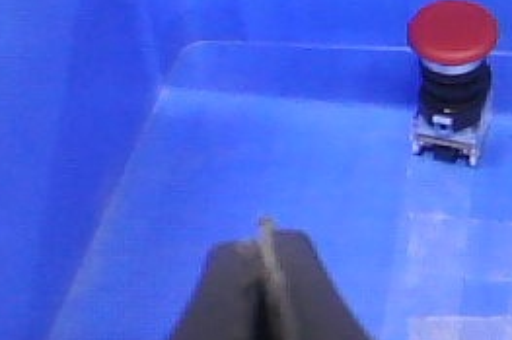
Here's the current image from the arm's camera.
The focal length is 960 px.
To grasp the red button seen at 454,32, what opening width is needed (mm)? 36 millimetres
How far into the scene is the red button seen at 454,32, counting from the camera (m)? 0.410 metres
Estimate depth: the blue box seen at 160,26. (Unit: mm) 517 millimetres
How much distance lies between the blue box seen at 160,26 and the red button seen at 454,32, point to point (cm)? 17.2 centimetres
